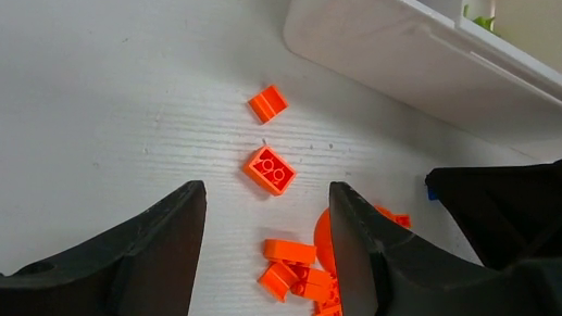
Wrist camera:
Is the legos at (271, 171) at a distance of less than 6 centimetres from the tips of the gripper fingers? no
